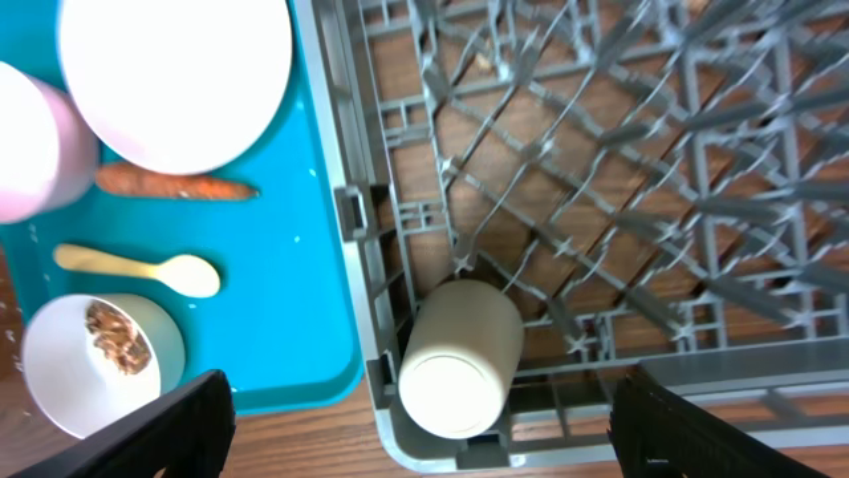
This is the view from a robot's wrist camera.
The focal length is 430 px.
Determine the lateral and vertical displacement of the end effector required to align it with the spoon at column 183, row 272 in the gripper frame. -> left: 19.1 centimeters / down: 9.7 centimeters
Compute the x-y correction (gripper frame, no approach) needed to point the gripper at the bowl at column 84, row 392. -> left: 28.3 centimeters / down: 19.6 centimeters
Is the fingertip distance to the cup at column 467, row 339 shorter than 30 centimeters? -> yes
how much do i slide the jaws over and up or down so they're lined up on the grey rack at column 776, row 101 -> right: 21.9 centimeters / up: 3.8 centimeters
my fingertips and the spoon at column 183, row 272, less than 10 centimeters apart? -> no
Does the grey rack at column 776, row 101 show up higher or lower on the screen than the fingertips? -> higher
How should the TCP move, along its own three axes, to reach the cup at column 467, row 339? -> right: 2.4 centimeters / down: 7.3 centimeters / forward: 11.4 centimeters
